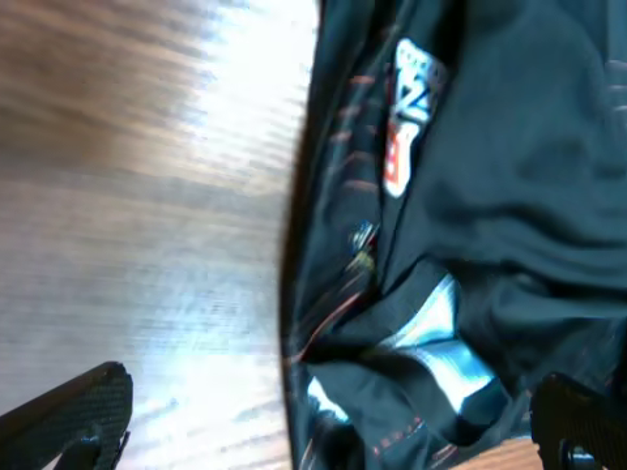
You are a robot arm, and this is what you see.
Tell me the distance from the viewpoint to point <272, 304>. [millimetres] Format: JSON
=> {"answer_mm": 172}
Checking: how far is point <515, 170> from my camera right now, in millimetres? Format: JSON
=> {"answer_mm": 159}
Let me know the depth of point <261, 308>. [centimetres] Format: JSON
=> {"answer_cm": 17.1}
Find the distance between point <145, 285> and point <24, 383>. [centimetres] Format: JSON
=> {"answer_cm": 5.4}
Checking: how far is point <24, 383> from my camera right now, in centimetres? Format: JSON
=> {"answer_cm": 15.2}
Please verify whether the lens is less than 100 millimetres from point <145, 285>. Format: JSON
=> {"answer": false}
